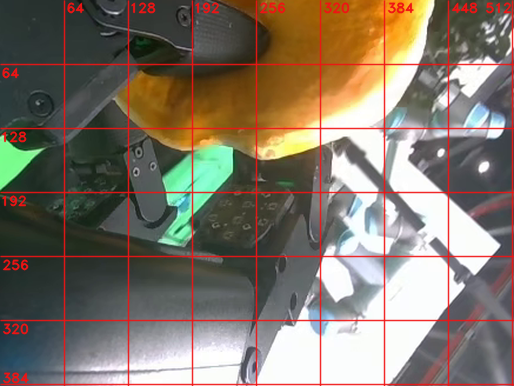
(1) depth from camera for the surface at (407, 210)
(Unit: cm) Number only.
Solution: 93
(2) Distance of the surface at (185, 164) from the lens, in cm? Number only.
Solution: 86
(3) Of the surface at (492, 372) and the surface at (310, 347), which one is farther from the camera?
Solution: surface at (492, 372)
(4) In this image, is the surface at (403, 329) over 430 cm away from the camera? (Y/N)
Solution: N
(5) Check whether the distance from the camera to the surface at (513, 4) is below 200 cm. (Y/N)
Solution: N
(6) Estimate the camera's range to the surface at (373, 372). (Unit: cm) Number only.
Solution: 189
